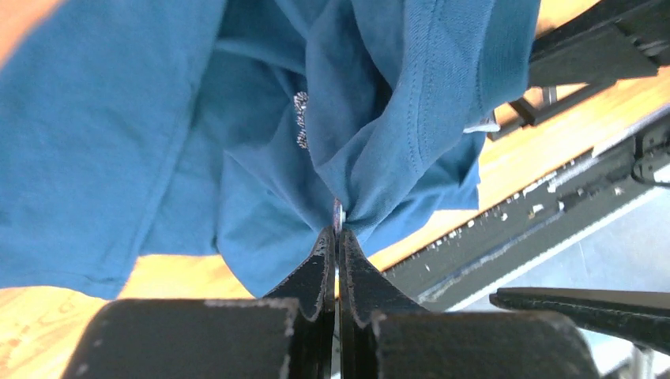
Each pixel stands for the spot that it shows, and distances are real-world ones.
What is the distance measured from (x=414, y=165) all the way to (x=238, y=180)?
16.2 cm

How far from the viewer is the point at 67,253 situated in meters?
0.268

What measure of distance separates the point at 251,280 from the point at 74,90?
0.615 feet

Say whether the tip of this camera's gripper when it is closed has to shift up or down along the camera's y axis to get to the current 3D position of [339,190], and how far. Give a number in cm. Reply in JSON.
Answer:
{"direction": "up", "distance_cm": 1.8}

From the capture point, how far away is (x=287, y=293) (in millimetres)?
80

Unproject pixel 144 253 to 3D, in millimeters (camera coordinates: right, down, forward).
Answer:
(-164, 50, 282)

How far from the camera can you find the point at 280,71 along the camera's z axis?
0.777ft

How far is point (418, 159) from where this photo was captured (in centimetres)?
12.7

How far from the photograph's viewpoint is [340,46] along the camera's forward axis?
0.165 metres

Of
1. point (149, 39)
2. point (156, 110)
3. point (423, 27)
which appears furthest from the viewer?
point (156, 110)

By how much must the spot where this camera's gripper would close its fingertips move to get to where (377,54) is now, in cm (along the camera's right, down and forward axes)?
(1.8, -8.0, 0.4)

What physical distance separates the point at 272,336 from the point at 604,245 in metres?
0.571

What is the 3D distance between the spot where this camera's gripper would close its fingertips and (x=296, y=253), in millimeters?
158

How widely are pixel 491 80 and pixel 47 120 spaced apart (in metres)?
0.256

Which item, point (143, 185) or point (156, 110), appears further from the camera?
point (143, 185)

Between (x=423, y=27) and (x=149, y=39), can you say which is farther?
(x=149, y=39)

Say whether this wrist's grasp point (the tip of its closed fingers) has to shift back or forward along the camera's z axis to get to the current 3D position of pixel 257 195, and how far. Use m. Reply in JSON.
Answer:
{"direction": "forward", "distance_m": 0.115}

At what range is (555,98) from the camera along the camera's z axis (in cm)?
31.6

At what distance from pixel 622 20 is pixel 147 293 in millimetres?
377

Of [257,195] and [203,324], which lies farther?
[257,195]

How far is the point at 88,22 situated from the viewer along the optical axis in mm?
195

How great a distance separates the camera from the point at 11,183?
22.4 centimetres

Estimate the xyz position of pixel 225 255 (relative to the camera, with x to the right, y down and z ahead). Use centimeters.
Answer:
(-9.4, 5.1, 27.6)

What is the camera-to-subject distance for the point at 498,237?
1.323ft

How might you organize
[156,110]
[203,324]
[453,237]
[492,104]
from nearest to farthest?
[203,324], [492,104], [156,110], [453,237]

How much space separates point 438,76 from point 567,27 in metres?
0.045

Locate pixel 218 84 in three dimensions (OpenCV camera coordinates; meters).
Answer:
(-0.085, -0.075, 0.234)
